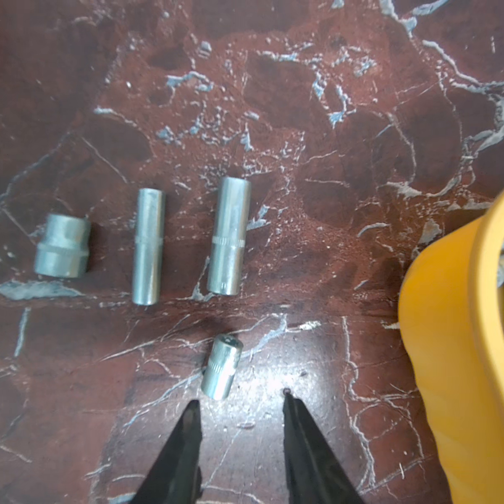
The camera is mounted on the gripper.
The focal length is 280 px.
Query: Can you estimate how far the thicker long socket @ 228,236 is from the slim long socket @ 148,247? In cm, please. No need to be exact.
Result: My estimate is 3 centimeters.
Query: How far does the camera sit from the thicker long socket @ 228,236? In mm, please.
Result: Around 123 millimeters.
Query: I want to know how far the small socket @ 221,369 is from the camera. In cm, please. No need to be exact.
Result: 13 centimeters, roughly.
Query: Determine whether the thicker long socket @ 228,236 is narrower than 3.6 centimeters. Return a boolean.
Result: true
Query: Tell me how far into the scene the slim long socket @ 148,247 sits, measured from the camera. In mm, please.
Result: That's 121 millimeters.
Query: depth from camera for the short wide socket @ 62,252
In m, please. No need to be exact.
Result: I'd say 0.11 meters.
